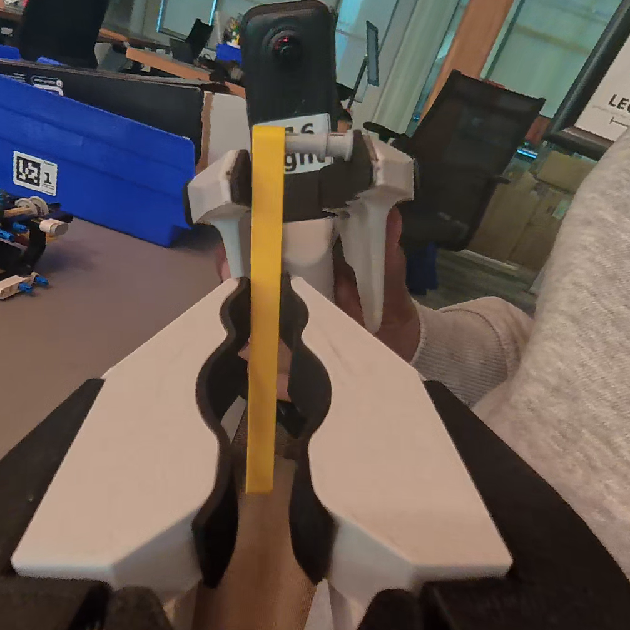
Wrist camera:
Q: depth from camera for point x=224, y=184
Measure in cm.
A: Estimated at 12.3 cm.
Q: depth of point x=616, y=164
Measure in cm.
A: The camera is 21.8 cm from point x=616, y=164.
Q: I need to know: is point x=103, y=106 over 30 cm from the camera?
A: Yes
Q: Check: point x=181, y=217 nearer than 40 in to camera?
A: Yes
